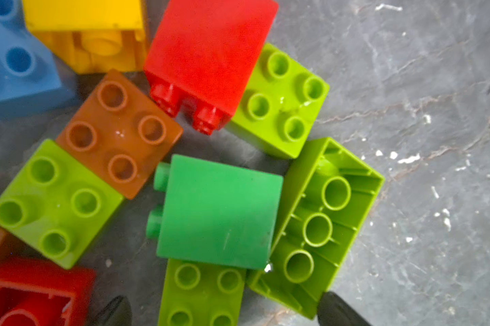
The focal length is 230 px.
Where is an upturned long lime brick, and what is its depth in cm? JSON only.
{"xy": [321, 223], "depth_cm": 9.5}
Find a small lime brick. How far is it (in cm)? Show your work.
Position in the image: (200, 298)
Endpoints: (162, 295), (240, 306)
Size in the image = √((240 - 162)² + (306 - 295)²) = 79 px
Physical size ≈ 3.0 cm
Distance from the camera = focal length · physical size / size in the image = 230 · 3.0 / 79 = 8.7 cm
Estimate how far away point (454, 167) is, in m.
0.130
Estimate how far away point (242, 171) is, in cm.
7.8
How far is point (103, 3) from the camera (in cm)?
6.9
